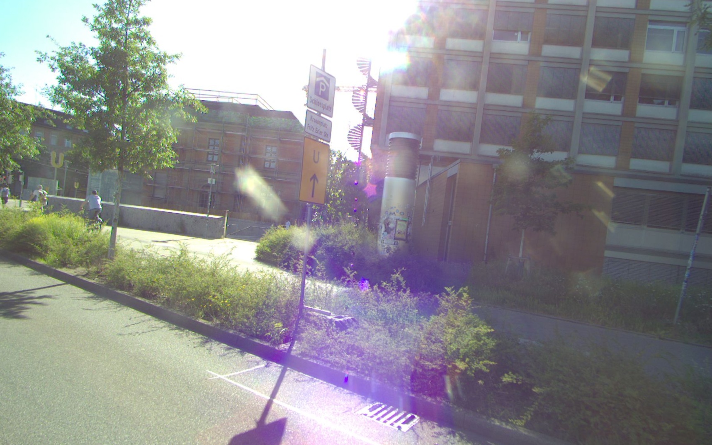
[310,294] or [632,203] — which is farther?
[632,203]

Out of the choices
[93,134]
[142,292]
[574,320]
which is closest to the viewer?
[142,292]

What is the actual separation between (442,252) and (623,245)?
771cm

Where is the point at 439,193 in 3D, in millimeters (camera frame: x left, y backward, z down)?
(-4535, -22436, -1487)

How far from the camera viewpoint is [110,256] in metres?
8.97

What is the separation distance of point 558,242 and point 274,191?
31562 mm

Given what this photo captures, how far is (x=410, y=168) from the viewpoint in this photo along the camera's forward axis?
11.9m

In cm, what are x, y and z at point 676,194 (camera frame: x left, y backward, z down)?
(-1324, -1714, -110)

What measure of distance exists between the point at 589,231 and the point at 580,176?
7.42 ft

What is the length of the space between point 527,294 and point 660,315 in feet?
9.55

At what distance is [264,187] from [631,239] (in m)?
39.3

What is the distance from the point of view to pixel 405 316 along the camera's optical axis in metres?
5.51

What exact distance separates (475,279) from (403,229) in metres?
3.72

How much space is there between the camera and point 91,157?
8.71 metres

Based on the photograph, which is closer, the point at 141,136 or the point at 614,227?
the point at 141,136

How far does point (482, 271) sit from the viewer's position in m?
14.4

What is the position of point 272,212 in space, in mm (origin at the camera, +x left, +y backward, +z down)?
(8908, -43419, -1006)

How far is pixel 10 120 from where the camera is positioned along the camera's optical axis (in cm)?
1528

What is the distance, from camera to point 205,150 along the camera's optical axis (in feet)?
141

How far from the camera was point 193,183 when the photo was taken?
143 ft

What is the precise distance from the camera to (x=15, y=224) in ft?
35.5

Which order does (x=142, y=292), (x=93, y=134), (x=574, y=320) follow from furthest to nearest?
(x=574, y=320), (x=93, y=134), (x=142, y=292)

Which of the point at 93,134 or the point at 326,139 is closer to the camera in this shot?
the point at 326,139
